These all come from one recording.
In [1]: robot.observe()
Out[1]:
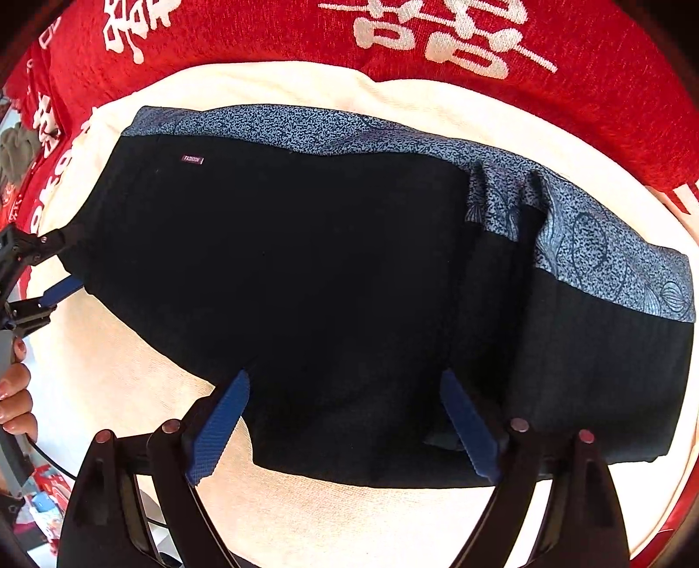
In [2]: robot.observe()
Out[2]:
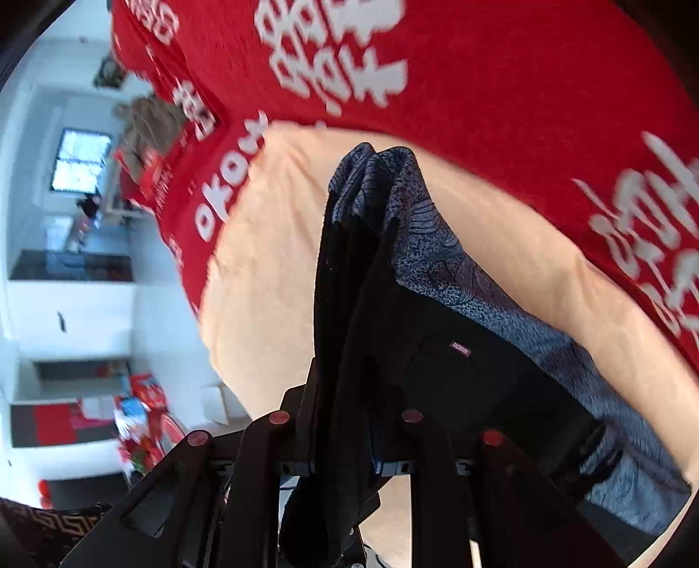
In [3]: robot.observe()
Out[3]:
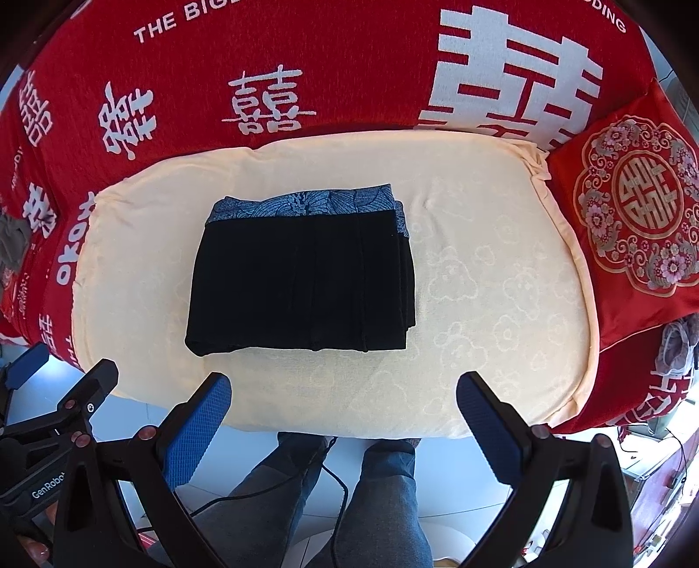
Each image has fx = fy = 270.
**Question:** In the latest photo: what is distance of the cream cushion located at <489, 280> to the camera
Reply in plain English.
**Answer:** 0.341 metres or so.

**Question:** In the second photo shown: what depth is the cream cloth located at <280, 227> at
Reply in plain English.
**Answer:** Estimated at 0.372 metres.

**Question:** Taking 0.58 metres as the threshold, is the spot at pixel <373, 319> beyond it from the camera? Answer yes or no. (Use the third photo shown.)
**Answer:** no

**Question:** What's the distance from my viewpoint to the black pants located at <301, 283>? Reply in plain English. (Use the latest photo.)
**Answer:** 0.298 metres from the camera.

